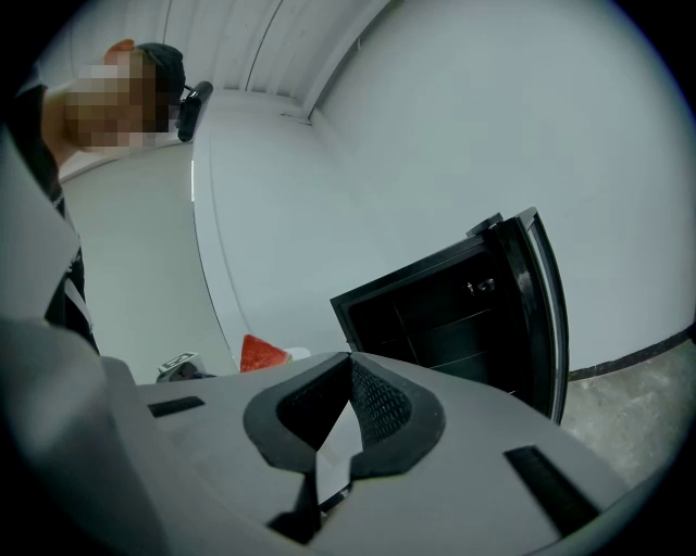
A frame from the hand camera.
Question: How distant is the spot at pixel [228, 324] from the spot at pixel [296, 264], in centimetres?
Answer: 45.9 centimetres.

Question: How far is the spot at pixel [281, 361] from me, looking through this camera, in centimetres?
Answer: 19.8 centimetres.

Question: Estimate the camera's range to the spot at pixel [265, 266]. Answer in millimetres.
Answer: 808 millimetres.

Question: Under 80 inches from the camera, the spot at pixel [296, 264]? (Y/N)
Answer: Y.

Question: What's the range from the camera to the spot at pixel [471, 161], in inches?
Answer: 24.8 inches.

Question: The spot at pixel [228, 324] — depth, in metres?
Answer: 0.644 metres.

